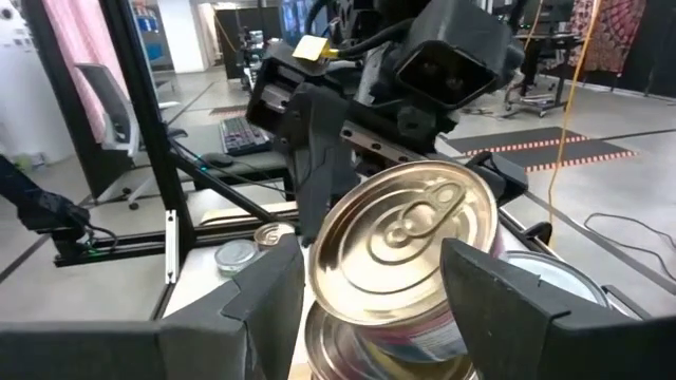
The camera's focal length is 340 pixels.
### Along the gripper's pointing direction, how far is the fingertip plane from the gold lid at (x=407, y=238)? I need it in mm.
37 millimeters.

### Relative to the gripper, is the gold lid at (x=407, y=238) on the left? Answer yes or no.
No.

